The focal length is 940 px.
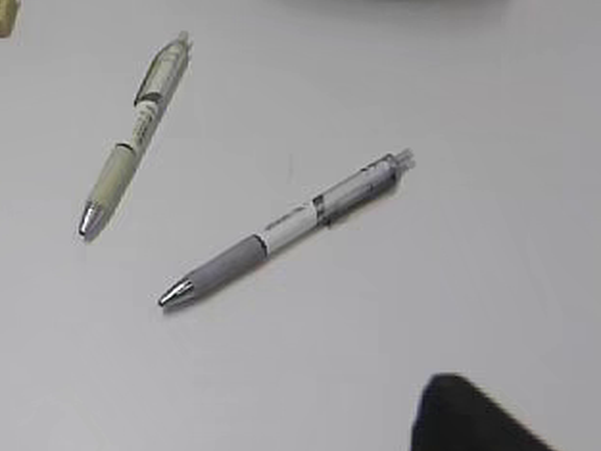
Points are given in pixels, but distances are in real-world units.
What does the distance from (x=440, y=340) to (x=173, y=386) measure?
0.111 meters

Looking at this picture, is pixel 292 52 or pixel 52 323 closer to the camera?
pixel 52 323

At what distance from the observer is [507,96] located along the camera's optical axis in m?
0.488

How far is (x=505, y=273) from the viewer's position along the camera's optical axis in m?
0.417

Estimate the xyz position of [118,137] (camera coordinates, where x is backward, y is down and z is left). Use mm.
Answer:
(-459, -44, 90)

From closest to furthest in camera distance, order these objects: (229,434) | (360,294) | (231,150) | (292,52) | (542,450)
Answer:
(542,450), (229,434), (360,294), (231,150), (292,52)

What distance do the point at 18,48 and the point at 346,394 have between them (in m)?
0.265

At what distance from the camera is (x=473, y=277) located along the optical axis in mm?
415

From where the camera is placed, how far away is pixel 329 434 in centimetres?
36.3

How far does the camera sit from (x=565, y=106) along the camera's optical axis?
48.5cm

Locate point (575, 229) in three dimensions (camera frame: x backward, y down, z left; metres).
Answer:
(-0.435, 0.002, -0.120)

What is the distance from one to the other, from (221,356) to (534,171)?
0.580 ft

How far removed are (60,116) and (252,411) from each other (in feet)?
0.628

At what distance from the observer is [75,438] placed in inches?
13.98

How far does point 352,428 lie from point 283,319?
0.056 m

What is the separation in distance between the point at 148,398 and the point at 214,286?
0.059 m

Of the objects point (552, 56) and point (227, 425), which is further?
point (552, 56)

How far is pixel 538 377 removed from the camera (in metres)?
0.385

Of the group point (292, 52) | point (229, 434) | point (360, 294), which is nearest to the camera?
point (229, 434)

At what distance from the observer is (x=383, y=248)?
42.3cm

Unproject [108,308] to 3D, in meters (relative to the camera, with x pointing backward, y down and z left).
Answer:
(-0.395, 0.035, 0.082)

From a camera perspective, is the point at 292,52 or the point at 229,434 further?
the point at 292,52

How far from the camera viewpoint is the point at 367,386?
0.377 metres
